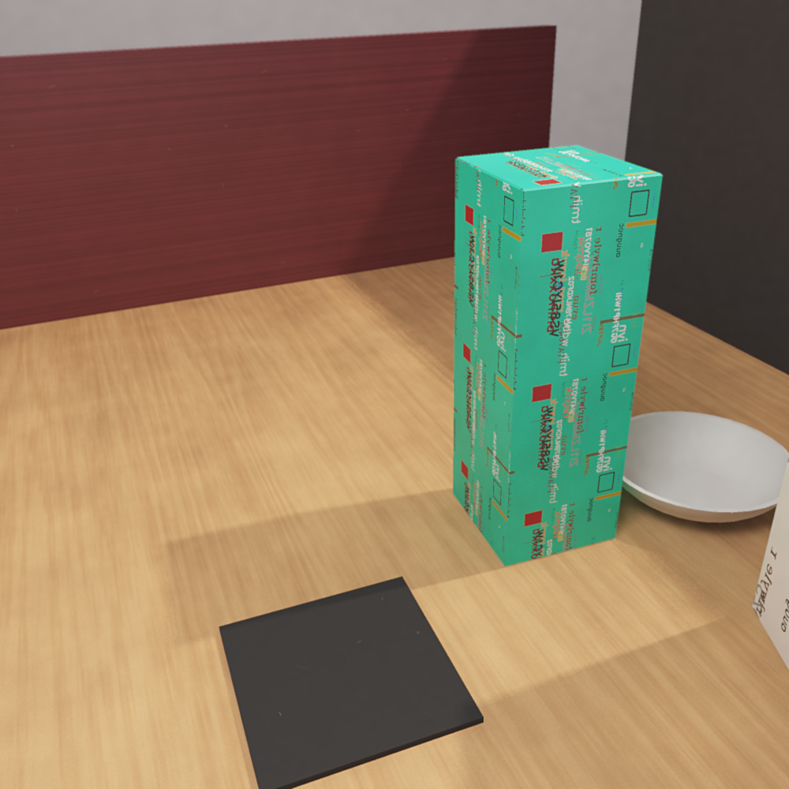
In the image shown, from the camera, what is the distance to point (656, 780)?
0.315 m

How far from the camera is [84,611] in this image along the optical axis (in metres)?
0.408

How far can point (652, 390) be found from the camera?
602mm

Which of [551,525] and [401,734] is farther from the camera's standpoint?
[551,525]

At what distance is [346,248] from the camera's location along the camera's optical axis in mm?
842

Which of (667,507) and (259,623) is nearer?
(259,623)

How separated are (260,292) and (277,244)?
0.052 metres

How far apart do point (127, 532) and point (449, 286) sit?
0.452 metres

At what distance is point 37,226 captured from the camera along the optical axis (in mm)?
717

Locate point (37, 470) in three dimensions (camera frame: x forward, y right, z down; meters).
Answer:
(0.527, -0.237, 0.051)

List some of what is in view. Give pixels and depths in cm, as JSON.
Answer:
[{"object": "bowl", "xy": [702, 466], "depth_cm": 50.3}, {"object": "tile", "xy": [342, 683], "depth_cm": 35.8}]

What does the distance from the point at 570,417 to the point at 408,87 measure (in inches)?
20.21

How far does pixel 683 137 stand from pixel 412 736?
735mm

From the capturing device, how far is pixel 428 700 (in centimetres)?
34.8

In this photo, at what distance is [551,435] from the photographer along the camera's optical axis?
1.306 ft

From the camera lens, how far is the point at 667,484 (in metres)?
0.486

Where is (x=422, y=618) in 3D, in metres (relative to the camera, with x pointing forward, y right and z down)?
(0.392, 0.014, 0.111)

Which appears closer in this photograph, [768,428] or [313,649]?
[313,649]
